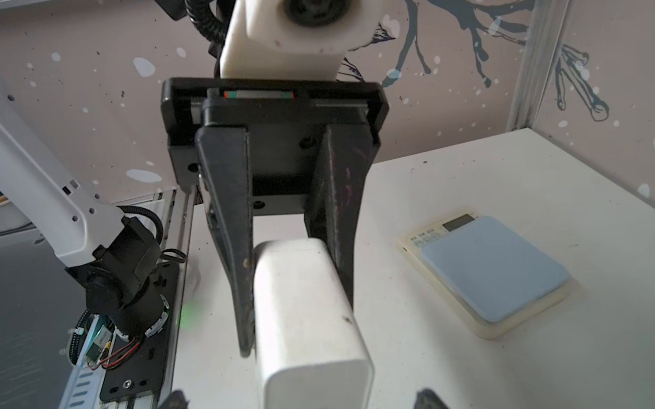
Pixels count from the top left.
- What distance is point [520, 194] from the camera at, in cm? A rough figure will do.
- roughly 60cm
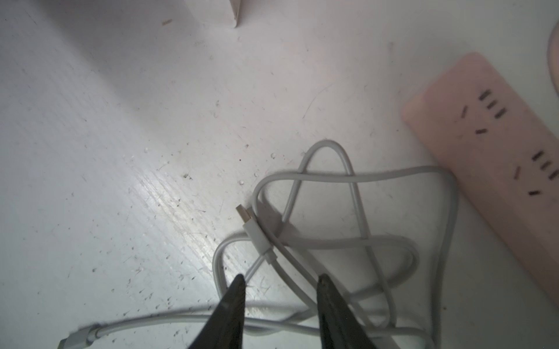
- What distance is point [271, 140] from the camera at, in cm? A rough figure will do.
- roughly 14cm
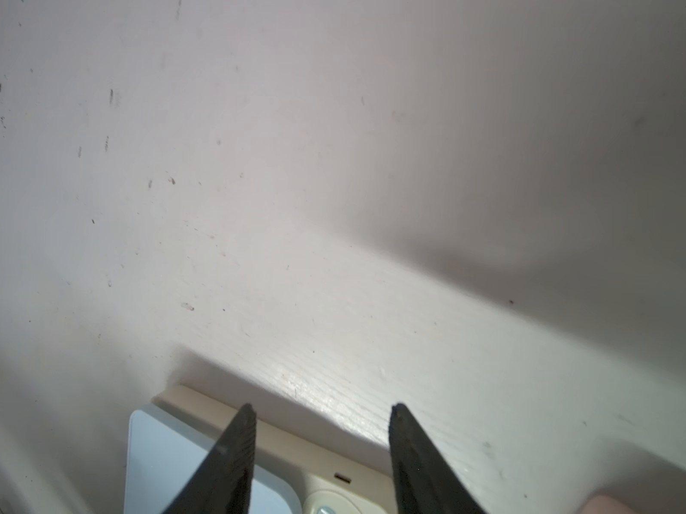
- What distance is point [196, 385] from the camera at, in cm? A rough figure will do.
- roughly 20cm
